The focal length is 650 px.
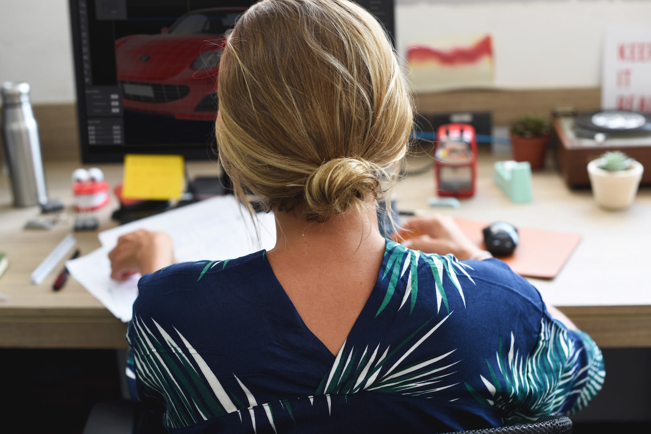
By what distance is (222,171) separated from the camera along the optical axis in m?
1.43

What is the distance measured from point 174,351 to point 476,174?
1008mm

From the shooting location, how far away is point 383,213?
0.89m

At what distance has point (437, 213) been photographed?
1.32 meters

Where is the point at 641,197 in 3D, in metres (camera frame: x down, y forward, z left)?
(-0.04, 1.39, -0.68)

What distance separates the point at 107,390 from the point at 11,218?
473mm

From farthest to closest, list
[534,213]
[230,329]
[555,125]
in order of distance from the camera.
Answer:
[555,125] > [534,213] > [230,329]

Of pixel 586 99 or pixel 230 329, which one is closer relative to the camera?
pixel 230 329

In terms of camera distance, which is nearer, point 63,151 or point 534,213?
point 534,213

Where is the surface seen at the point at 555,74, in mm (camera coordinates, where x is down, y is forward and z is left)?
(-370, 1674, -594)

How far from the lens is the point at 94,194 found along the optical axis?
1418mm

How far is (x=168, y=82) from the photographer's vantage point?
131 cm

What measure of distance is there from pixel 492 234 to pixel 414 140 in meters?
0.34

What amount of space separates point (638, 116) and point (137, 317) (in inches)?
49.7

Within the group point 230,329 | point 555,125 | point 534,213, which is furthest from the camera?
point 555,125

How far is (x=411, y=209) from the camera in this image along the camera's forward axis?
1372mm

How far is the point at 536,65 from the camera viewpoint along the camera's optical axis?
5.48 ft

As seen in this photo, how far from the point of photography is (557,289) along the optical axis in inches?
41.1

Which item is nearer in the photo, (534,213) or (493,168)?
(534,213)

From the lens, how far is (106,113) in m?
1.34

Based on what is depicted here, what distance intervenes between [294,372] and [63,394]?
107 cm

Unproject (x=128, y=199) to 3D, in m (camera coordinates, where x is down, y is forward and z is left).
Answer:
(-0.04, 1.40, 0.43)

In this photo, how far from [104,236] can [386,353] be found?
2.48 feet
